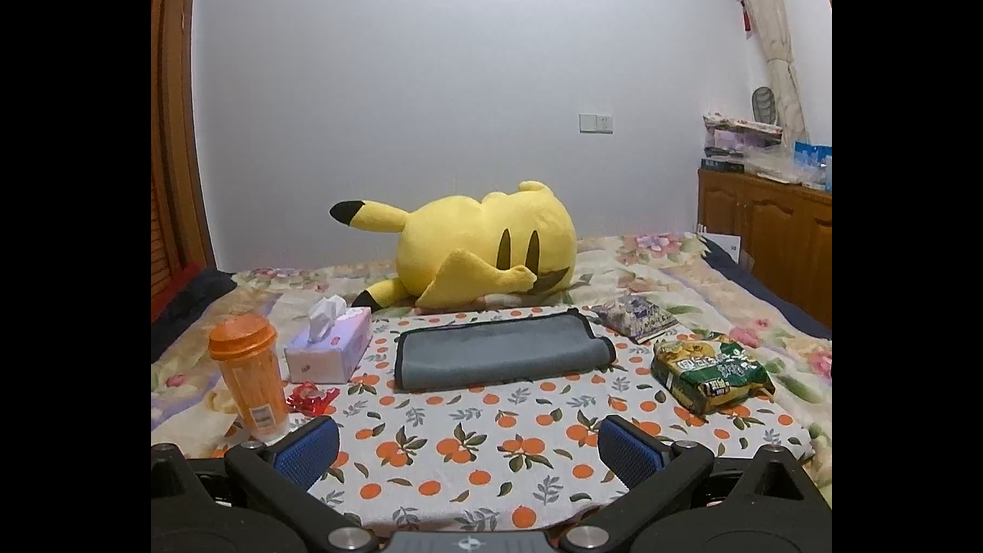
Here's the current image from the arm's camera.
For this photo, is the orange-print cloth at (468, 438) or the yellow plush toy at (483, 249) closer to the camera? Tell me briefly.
the orange-print cloth
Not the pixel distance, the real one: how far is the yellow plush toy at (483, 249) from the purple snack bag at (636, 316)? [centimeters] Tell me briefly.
Around 33.7 centimeters, point to point.
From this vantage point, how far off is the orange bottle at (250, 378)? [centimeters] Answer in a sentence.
I'd say 36.8 centimeters.
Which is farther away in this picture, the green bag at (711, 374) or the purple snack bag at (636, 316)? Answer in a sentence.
The purple snack bag is further.
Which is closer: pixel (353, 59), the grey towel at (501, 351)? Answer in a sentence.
The grey towel at (501, 351) is in front.
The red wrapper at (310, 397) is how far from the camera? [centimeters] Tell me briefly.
46.7 centimeters or so.
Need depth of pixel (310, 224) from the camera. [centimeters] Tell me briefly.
183.7 centimeters.
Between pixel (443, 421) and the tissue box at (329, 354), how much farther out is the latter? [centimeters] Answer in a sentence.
My estimate is 6.9 centimeters.
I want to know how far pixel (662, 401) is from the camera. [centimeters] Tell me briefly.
Close to 45.1 centimeters.
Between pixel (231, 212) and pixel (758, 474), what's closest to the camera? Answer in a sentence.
The nearer one is pixel (758, 474).
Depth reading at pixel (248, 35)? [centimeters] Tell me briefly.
Around 149.2 centimeters.
